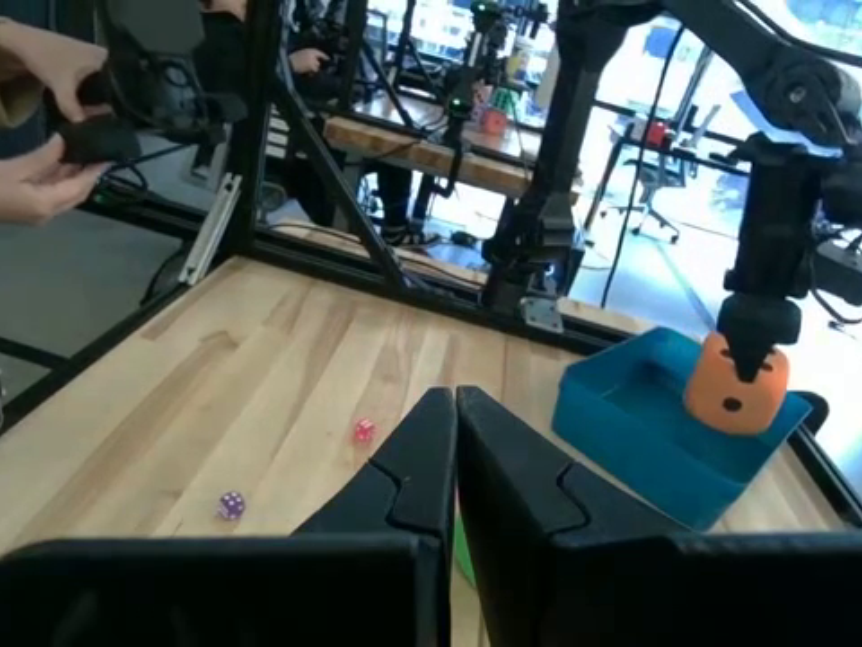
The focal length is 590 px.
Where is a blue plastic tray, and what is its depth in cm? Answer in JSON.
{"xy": [686, 466], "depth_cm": 48.9}
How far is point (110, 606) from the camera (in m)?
0.034
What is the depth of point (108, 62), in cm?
35.9
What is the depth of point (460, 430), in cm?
9.0
